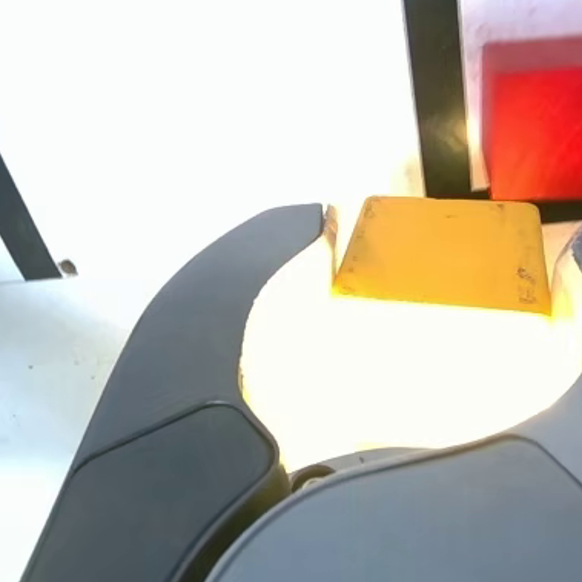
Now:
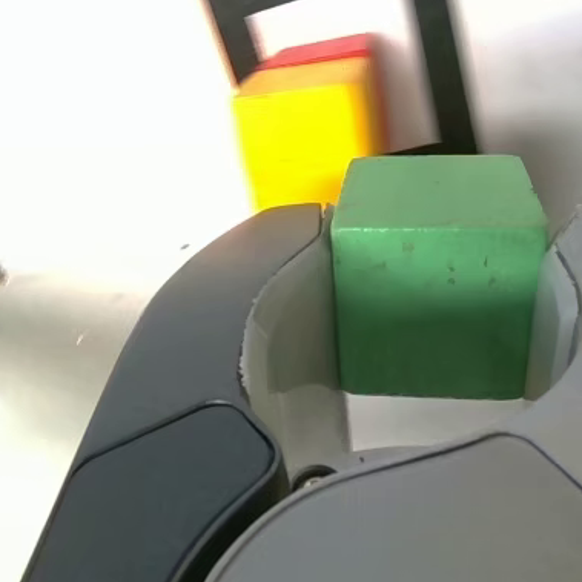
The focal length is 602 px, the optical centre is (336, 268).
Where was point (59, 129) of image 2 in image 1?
[178, 107]
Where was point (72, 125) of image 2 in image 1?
[197, 104]
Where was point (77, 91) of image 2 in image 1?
[212, 63]
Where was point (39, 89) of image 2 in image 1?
[162, 56]
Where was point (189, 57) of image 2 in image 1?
[367, 37]
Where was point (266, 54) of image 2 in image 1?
[466, 45]
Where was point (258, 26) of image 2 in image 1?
[466, 10]
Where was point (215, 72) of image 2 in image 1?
[396, 60]
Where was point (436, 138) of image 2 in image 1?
out of view
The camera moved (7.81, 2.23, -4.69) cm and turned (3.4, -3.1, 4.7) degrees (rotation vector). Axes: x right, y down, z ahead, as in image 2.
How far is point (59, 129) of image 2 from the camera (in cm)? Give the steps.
Same point in image 1: (178, 107)
Lens distortion: small
Corrected for the turn = (178, 107) rotated by (-3.4, 3.1, -4.7) degrees = (203, 158)
Shift in x = 203 - 59 = 144 px
Pixels from centre = 203 - 336 = -133 px
Depth = (focal length · move right - pixels from centre · move ahead) / shift = (602 · 7.81 - (-133) · (-4.69)) / 144 = (4701.62 - 623.77) / 144 = 4077.85 / 144 = 28.3 cm
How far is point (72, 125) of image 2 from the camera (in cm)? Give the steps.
Same point in image 1: (197, 104)
Lens distortion: small
Corrected for the turn = (197, 104) rotated by (-3.4, 3.1, -4.7) degrees = (221, 154)
Shift in x = 221 - 72 = 149 px
Pixels from centre = 221 - 336 = -115 px
Depth = (focal length · move right - pixels from centre · move ahead) / shift = (602 · 7.81 - (-115) · (-4.69)) / 149 = (4701.62 - 539.35) / 149 = 4162.27 / 149 = 27.9 cm
